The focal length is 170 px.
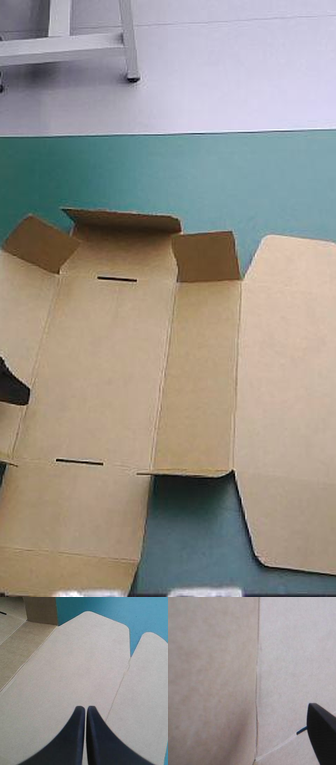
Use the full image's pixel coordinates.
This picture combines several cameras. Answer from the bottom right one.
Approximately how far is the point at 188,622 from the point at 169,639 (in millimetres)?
15

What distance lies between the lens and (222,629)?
11.8 cm

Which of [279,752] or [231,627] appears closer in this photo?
[231,627]

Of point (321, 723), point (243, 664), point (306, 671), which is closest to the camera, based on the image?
point (321, 723)

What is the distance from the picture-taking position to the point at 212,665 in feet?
0.394

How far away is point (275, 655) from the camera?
15.3 cm

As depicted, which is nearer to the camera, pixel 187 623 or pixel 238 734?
pixel 187 623

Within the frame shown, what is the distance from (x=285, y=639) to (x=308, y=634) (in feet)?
0.113

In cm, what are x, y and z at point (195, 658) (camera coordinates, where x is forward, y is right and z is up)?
(11.2, -3.6, 1.4)

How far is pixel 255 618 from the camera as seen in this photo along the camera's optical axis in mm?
131

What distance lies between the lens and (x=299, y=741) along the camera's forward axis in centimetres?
21.4

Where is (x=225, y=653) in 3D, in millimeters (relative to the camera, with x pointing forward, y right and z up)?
(124, -19, 20)

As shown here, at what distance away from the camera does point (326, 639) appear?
196 millimetres

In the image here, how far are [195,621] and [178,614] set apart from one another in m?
0.010

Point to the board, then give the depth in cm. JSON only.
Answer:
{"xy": [218, 667], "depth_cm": 12.3}

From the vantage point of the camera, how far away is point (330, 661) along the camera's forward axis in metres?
0.212

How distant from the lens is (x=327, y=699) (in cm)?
23.2
